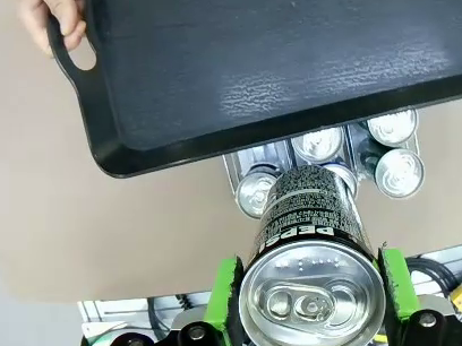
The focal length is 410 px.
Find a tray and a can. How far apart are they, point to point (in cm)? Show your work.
Tray: pixel (256, 15), depth ~ 32.4 cm
Can: pixel (317, 147), depth ~ 40.1 cm
Offset across the image ~ 12.1 cm
Depth offset = 40.1 - 32.4 = 7.7 cm
Total distance = sqrt(offset across the image**2 + depth offset**2) = sqrt(12.1**2 + 7.7**2) = 14.3 cm
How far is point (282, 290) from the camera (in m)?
0.127
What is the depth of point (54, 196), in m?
0.577
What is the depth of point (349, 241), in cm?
13.2
